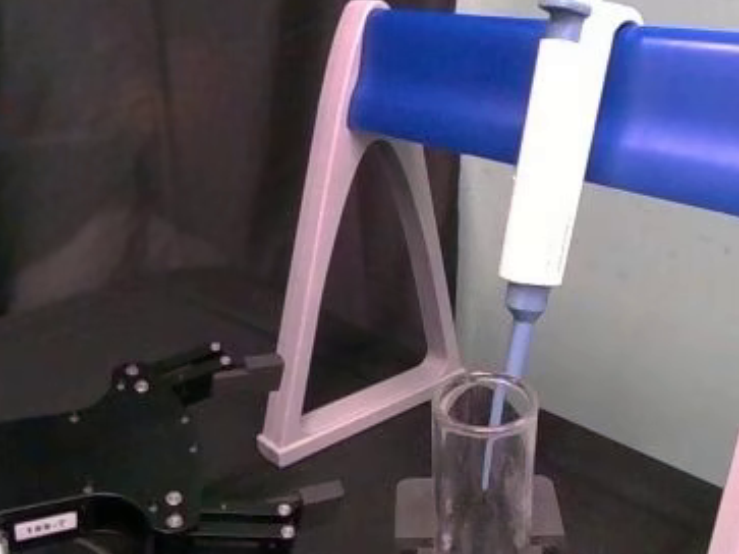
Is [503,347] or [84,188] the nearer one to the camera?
[84,188]

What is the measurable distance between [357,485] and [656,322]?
1.471ft

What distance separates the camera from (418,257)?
0.550 metres

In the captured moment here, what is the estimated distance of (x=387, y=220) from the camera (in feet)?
2.911

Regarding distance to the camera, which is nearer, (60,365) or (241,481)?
(241,481)

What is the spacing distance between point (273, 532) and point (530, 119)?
19.5 centimetres

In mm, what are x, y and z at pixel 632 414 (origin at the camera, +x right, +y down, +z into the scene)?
(289, 151, 870)

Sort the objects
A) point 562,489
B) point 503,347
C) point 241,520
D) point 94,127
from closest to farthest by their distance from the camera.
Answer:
point 241,520 < point 562,489 < point 94,127 < point 503,347

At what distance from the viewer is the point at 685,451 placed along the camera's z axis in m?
0.834

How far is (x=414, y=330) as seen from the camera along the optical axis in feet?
3.031

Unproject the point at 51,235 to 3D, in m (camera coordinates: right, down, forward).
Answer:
(-0.287, -0.038, 0.741)

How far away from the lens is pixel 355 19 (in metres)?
0.454

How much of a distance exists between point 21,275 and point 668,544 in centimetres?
58.1

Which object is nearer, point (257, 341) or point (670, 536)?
point (670, 536)

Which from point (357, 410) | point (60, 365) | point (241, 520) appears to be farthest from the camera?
point (60, 365)

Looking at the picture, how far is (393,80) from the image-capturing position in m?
0.435

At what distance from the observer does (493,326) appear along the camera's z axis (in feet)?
3.205

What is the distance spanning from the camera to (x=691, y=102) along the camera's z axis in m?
0.308

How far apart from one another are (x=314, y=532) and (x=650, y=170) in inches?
10.59

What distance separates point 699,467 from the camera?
0.826 m

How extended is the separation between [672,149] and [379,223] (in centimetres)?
58.9

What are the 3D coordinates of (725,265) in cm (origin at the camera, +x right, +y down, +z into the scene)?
(33.7, -1.0, 73.8)

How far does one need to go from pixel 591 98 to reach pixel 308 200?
0.203m
